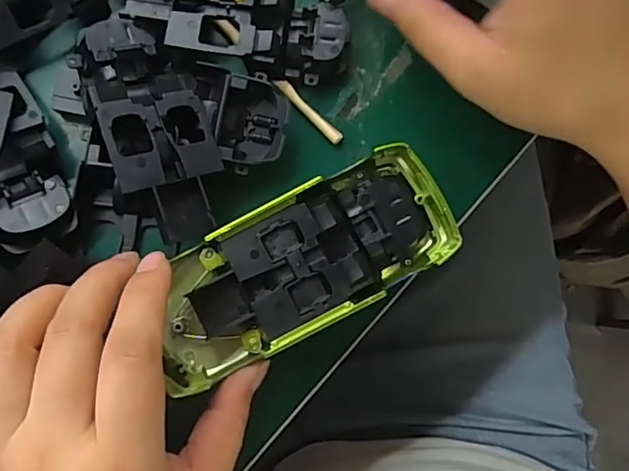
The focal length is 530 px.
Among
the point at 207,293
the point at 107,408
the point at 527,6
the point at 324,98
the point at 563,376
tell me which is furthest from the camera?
the point at 563,376

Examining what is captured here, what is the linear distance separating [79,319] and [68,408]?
1.10 inches

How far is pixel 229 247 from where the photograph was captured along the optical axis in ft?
0.692

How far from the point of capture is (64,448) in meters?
0.158

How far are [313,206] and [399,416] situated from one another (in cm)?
25.5

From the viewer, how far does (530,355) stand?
434mm

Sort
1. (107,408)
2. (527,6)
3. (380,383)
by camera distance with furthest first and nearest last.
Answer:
(380,383) → (527,6) → (107,408)

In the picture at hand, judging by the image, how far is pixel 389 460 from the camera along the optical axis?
1.161 feet

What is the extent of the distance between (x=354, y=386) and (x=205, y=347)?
0.214m

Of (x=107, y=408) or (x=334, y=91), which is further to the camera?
(x=334, y=91)

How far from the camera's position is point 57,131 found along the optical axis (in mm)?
237

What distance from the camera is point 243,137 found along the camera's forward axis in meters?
0.235

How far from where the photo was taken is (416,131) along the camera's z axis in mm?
256

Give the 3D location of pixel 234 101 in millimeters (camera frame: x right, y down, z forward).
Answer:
(-36, -60, 232)

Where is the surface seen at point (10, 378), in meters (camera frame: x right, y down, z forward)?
(-0.097, 0.045, 0.164)

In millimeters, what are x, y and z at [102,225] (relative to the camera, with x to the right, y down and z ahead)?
(-97, -5, 235)

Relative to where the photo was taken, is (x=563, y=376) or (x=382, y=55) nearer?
(x=382, y=55)

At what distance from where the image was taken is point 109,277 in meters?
0.190

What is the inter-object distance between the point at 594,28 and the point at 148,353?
0.605 feet

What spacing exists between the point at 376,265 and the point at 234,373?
0.074m

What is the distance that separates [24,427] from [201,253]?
8.9 centimetres

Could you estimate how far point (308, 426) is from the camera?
396mm

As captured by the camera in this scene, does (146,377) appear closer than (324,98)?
Yes
